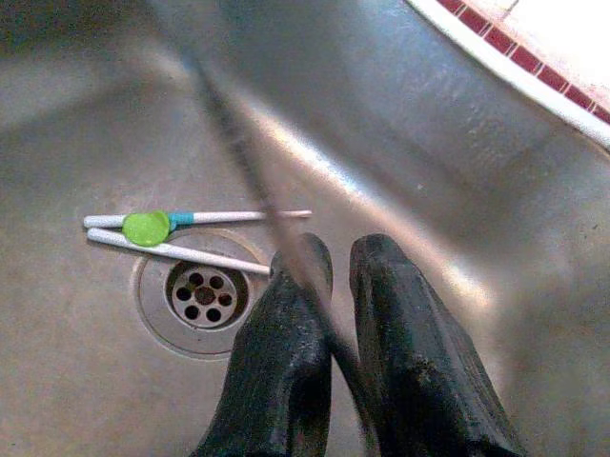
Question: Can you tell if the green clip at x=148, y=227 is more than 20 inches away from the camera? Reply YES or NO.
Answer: NO

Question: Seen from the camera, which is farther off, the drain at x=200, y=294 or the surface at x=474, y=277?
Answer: the surface at x=474, y=277

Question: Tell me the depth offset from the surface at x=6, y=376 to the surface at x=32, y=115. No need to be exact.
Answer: roughly 2 inches

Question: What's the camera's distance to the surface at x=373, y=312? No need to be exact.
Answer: roughly 3 inches

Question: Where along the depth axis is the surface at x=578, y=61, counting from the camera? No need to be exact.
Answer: roughly 11 inches

